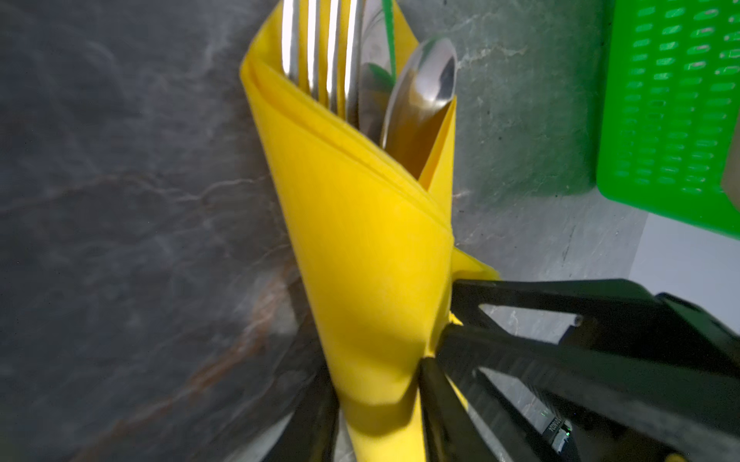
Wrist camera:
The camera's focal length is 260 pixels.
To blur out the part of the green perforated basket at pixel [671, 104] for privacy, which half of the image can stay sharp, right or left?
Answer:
Left.
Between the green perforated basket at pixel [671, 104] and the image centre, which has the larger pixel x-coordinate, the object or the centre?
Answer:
The object.
